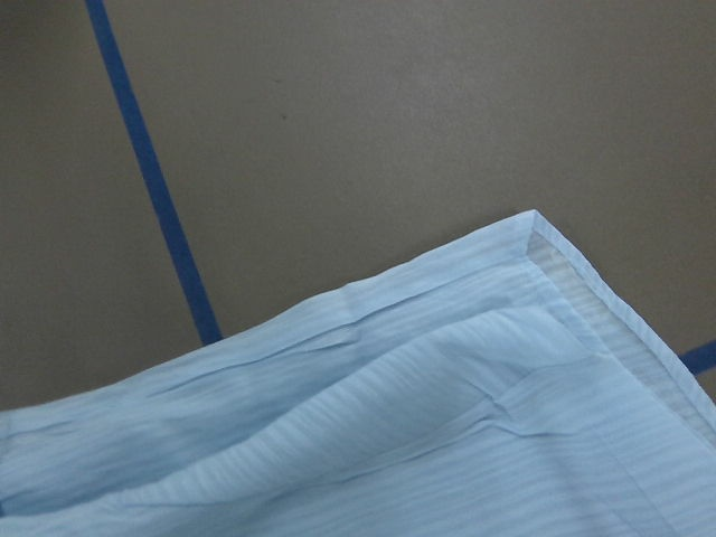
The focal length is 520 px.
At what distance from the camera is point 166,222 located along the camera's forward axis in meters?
0.259

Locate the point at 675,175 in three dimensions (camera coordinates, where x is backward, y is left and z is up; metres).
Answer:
(-0.235, -0.144, 0.042)

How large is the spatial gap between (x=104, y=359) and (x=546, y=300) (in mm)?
204

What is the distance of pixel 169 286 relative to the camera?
9.83 inches

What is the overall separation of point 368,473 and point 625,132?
0.194 m

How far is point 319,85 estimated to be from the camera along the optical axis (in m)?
0.267

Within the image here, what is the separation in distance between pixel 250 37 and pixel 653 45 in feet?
0.672

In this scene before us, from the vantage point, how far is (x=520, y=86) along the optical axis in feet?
0.834

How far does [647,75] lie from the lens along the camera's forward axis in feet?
0.814

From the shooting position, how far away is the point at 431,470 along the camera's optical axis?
0.700ft

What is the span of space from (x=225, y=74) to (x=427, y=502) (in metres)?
0.231

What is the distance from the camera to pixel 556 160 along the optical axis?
0.798 feet

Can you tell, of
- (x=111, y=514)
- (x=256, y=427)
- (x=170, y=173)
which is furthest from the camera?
(x=170, y=173)

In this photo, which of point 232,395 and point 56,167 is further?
point 56,167

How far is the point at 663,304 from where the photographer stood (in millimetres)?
223

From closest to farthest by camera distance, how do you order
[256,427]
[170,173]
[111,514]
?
1. [111,514]
2. [256,427]
3. [170,173]

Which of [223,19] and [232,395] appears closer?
[232,395]

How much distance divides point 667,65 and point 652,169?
55mm

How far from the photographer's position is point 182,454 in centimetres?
22.1

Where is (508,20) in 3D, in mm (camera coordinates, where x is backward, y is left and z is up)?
(-263, -76, 125)

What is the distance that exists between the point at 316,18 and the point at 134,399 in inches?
8.36

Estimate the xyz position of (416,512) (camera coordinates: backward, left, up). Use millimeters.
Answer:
(-211, -23, -101)

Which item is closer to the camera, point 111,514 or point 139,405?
point 111,514
